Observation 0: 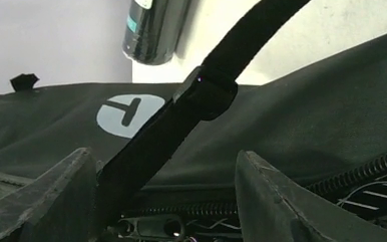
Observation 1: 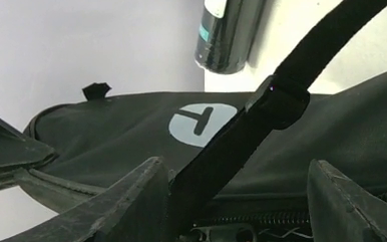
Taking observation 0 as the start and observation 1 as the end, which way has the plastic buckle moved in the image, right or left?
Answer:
right
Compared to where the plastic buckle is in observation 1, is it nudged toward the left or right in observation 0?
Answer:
left
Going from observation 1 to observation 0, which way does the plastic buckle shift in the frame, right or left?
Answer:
left
